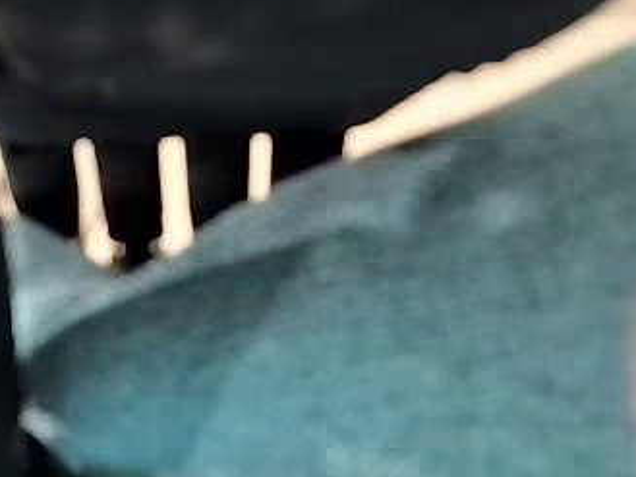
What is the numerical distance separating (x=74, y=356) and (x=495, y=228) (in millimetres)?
65

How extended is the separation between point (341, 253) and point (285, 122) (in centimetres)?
2.1

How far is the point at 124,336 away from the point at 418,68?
5.6 centimetres

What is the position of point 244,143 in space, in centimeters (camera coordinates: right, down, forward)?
(-1.3, -1.7, 10.4)

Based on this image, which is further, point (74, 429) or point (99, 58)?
point (74, 429)

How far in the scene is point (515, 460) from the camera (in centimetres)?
8.0

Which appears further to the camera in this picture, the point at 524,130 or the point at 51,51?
the point at 524,130

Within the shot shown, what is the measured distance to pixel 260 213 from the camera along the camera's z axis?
93 mm

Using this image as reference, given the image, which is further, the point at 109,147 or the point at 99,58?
the point at 109,147

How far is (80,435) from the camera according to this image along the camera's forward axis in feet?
0.277

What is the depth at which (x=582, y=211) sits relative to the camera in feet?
0.286

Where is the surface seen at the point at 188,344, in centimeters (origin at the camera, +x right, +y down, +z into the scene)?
(-1.9, 1.6, 8.5)

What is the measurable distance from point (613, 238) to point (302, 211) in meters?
0.041

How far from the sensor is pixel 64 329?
0.288 feet

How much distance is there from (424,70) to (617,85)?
3.8cm

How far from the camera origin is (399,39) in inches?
2.52

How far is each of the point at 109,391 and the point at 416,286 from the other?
4.8cm

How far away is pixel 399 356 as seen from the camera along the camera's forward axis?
0.083 metres

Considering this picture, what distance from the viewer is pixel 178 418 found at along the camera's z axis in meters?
0.082

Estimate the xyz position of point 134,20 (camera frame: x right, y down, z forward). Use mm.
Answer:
(-17, -21, 53)

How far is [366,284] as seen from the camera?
0.281 feet
